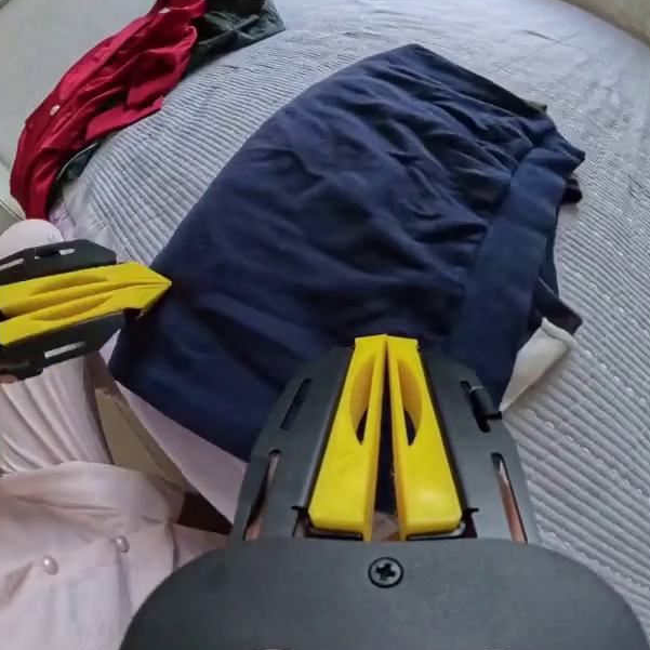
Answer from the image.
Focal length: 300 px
<question>I wonder if the spot at pixel (481, 163) is further away from the camera than the spot at pixel (294, 354). Yes or no?</question>
<answer>Yes.</answer>
<question>Give me the depth of the spot at pixel (346, 312). (in cm) Spell it out.</question>
<answer>Nineteen centimetres.</answer>
<question>Which is closest to the camera between the spot at pixel (217, 326) and the spot at pixel (606, 182)?</question>
<answer>The spot at pixel (217, 326).</answer>
<question>Depth estimate for the spot at pixel (267, 158), please. (in cm) Spell it out.</question>
<answer>Twenty-two centimetres.</answer>
<question>What's the range from the camera to the spot at pixel (213, 472) (cm)? Spell it out.</question>
<answer>Twenty-one centimetres.</answer>
<question>Could you work out the distance between the spot at pixel (267, 158) and the spot at pixel (606, 182) (cm)? Spell it out.</question>
<answer>Thirty-seven centimetres.</answer>
<question>Straight-line distance, the spot at pixel (294, 354) to the spot at pixel (217, 326) (cm)? Spell it out.</question>
<answer>Six centimetres.</answer>
